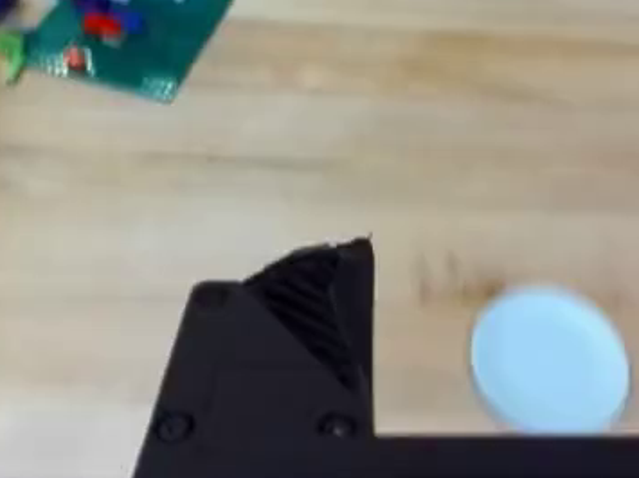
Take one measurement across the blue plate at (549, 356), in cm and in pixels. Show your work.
Real size ~ 11.5 cm
Edge pixels: (470, 360), (627, 360)
Apparent size = 627 - 470 = 157 px
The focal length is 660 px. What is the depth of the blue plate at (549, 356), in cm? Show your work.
Distance = focal length * real size / apparent size = 660 * 11.5 / 157 = 48.3 cm
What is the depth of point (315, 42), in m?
0.664
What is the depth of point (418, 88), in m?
0.634
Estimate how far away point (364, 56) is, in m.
0.656
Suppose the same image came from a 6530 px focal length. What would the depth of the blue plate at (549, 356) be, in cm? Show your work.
Distance = focal length * real size / apparent size = 6530 * 11.5 / 157 = 478.3 cm
